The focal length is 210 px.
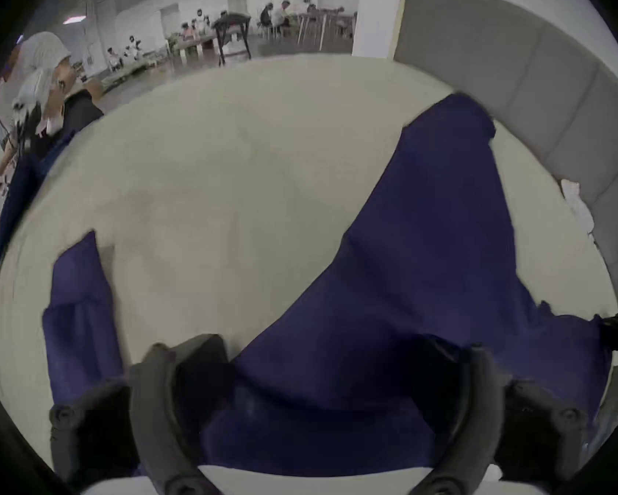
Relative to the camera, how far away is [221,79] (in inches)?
12.92

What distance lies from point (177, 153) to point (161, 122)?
132mm

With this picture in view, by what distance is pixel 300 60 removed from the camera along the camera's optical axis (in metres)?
0.41

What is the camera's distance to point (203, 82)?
33.2cm

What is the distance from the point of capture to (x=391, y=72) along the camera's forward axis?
39.8 cm

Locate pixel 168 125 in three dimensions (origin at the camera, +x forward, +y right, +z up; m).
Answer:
(0.227, -0.206, 0.176)

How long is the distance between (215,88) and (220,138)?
0.707 feet

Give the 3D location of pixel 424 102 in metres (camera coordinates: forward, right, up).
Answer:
(0.291, 0.213, 0.272)

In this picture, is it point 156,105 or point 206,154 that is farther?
point 156,105

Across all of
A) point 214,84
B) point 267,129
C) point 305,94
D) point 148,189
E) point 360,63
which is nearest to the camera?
point 148,189

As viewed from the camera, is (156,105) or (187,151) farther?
(156,105)

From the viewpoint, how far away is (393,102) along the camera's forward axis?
0.891ft

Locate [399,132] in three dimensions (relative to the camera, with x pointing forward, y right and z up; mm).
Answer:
(218, 111, 142)

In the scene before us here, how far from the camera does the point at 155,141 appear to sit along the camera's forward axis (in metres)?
0.21

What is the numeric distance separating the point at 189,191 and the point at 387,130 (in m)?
0.23

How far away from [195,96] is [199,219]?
317mm

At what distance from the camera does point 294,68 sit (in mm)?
355

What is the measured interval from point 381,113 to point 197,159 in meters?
0.24

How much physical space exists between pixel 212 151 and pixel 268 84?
0.700 ft

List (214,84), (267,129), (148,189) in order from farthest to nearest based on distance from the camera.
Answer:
(214,84), (267,129), (148,189)

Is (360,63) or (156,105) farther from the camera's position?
(360,63)

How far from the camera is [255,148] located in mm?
188

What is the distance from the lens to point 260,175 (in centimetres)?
16.8
